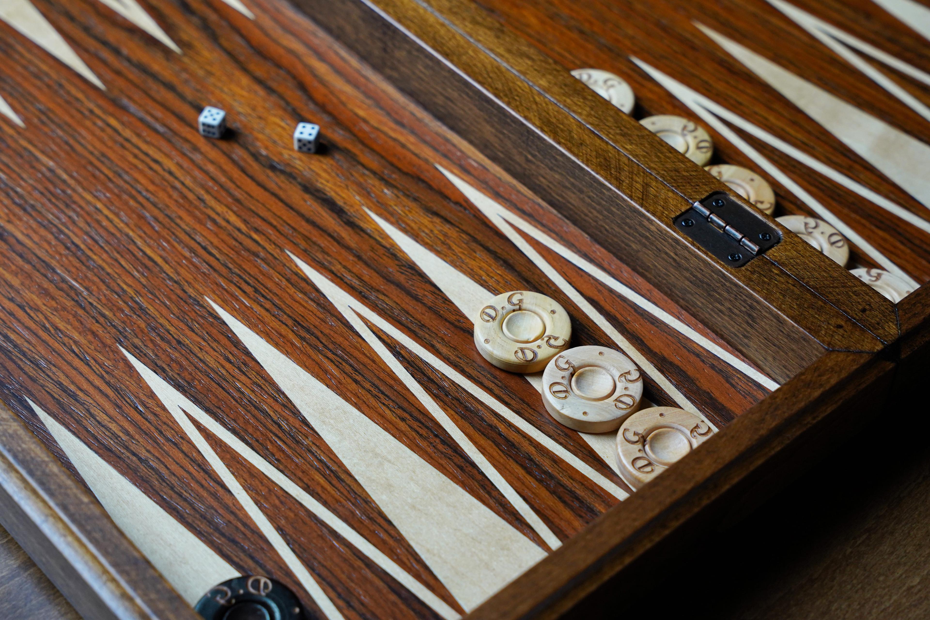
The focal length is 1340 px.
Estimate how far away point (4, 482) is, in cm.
37.7
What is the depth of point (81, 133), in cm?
50.1
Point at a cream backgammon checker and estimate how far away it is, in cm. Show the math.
Location: (592, 389)
Endpoints: (542, 388), (642, 389)
Apparent size = sqrt((642 - 542)^2 + (389 - 388)^2) = 100 px
Actual size: about 3.2 cm
Depth = focal length * actual size / apparent size = 1340 * 3.2 / 100 = 42.9 cm
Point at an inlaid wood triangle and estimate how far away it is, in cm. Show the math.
Location: (406, 485)
Endpoints: (210, 301), (509, 580)
Apparent size = sqrt((509 - 210)^2 + (580 - 301)^2) = 409 px
Actual size: about 12.5 cm
Depth = focal length * actual size / apparent size = 1340 * 12.5 / 409 = 41.0 cm
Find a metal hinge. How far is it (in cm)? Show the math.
Location: (727, 229)
Endpoints: (683, 213), (775, 244)
Apparent size = sqrt((775 - 683)^2 + (244 - 213)^2) = 97 px
Actual size: about 3.2 cm
Depth = focal length * actual size / apparent size = 1340 * 3.2 / 97 = 44.2 cm
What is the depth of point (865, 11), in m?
0.566
